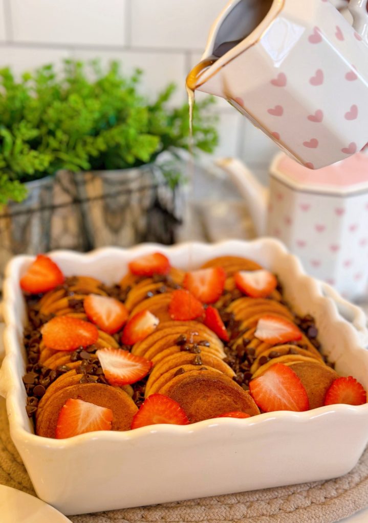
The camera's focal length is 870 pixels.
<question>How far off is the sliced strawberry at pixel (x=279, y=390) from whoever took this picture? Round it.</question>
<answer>57 cm</answer>
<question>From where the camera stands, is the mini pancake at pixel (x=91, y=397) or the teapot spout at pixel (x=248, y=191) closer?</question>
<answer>The mini pancake</answer>
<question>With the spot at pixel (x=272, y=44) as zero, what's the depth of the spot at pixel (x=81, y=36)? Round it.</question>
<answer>33 cm</answer>
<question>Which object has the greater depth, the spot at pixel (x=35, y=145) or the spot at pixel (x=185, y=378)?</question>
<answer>The spot at pixel (x=35, y=145)</answer>
